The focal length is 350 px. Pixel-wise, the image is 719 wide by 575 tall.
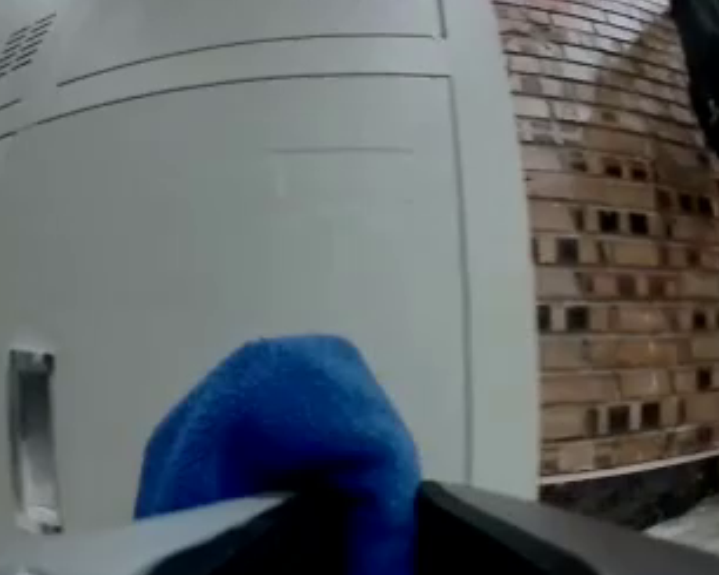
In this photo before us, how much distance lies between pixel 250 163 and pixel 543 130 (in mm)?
670

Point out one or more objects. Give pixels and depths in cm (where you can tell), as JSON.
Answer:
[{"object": "brick wall", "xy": [684, 238], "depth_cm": 56.8}, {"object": "blue microfibre cloth", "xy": [290, 421], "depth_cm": 8.6}, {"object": "recessed handle", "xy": [34, 430]}]

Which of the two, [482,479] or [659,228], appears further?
[659,228]

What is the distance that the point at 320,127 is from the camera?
0.165 m

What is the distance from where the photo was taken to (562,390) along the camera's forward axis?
20.86 inches

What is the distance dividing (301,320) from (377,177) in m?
0.072

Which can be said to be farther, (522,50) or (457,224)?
(522,50)

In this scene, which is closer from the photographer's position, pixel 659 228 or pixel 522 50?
pixel 659 228

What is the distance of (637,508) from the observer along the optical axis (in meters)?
0.463

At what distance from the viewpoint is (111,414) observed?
14.6 centimetres

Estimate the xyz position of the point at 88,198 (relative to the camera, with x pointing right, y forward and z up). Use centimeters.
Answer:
(-14.9, 16.8, 5.0)

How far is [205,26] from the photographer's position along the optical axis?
0.187 m

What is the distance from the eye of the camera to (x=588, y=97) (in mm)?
639

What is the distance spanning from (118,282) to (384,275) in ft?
0.423

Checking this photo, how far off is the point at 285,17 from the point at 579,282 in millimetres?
595

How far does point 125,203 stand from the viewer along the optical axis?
0.165 m

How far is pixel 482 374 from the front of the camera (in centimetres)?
13.7

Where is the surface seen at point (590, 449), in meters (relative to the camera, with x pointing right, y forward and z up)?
(0.397, 0.505, -0.277)
